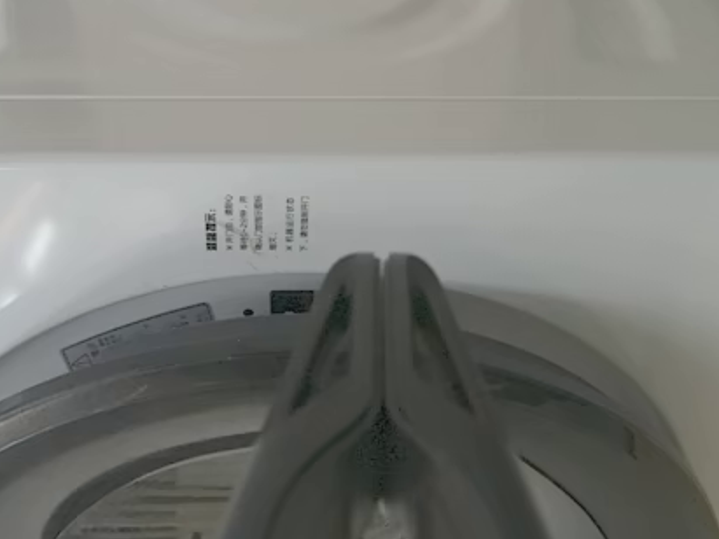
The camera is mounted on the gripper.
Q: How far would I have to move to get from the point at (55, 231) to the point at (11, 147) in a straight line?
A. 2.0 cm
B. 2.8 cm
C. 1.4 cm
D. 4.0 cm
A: D
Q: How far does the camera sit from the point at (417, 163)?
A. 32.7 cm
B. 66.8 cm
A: A
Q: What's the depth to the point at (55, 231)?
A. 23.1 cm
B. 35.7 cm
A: B
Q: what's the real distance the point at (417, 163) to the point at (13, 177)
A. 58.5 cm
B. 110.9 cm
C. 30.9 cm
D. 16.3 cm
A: D
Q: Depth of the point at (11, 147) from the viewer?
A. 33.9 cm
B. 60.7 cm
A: A
